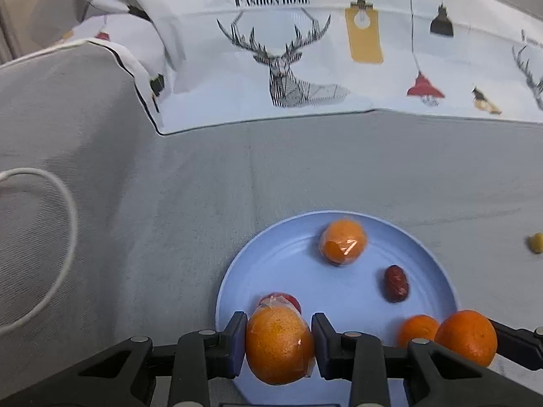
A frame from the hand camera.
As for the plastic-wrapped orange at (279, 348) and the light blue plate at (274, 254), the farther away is the light blue plate.
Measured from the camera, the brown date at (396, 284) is 25cm away.
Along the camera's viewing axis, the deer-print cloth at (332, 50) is 44cm out.
